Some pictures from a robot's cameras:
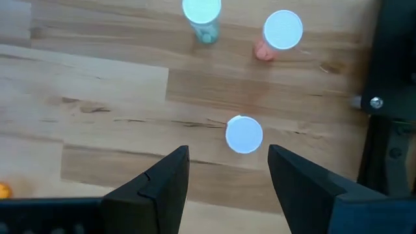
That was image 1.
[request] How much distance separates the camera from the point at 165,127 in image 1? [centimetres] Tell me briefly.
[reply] Estimated at 21.7 centimetres.
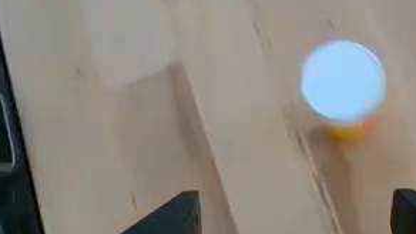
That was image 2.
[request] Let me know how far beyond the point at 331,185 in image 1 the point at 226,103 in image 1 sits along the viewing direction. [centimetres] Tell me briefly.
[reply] Roughly 14.9 centimetres farther from the camera.
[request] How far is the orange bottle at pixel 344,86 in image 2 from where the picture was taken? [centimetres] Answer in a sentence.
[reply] The camera is 14.6 centimetres from the orange bottle at pixel 344,86 in image 2.
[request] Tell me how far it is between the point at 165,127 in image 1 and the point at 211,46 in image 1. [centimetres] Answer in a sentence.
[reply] I'd say 9.4 centimetres.
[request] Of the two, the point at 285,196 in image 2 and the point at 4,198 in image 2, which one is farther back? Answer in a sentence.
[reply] The point at 4,198 in image 2 is deeper.
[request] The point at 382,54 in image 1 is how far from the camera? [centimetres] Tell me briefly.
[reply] Looks like 18.1 centimetres.
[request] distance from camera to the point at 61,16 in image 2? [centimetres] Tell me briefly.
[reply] Approximately 25.7 centimetres.
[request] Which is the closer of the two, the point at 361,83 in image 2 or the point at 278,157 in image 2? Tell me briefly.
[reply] The point at 361,83 in image 2, I think.
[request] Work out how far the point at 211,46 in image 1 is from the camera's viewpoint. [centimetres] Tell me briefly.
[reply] 20.9 centimetres from the camera.
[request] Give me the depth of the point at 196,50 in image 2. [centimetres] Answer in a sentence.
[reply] The camera is 22.9 centimetres from the point at 196,50 in image 2.
